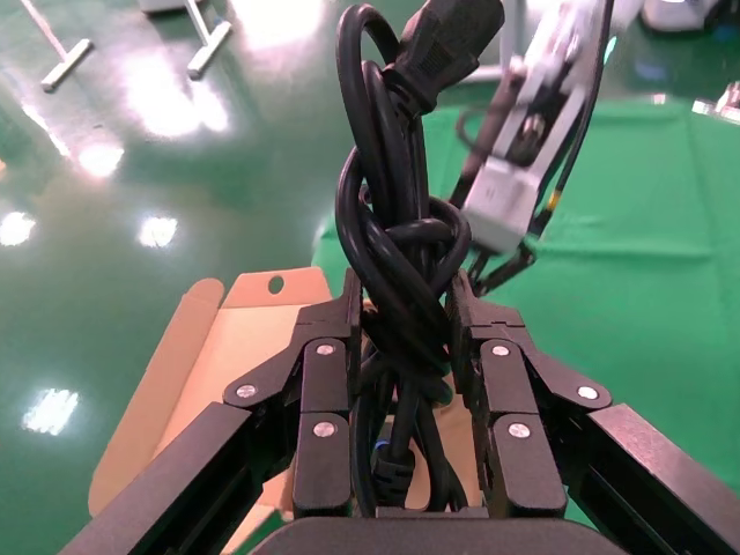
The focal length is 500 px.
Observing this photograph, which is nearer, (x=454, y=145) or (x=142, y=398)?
(x=142, y=398)

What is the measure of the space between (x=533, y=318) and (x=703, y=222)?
9.92 inches

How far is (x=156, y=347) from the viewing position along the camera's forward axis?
664mm

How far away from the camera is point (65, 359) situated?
2.254 feet

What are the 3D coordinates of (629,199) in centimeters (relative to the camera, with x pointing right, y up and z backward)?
(34.2, 10.3, -65.7)

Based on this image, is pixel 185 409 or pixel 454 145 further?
pixel 454 145

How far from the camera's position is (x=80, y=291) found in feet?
2.512

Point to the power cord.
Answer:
(399, 249)

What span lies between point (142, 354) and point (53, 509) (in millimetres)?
197

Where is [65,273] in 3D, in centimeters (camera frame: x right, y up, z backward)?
(-48.3, 0.6, -79.9)

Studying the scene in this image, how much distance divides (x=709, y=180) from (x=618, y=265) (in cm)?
19.0

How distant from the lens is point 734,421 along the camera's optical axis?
47.0cm

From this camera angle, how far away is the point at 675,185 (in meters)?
0.655

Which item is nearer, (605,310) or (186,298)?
(605,310)

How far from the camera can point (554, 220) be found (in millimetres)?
662

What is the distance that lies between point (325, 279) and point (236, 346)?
0.463 feet

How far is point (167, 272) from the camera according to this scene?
75.6cm

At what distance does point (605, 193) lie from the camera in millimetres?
673
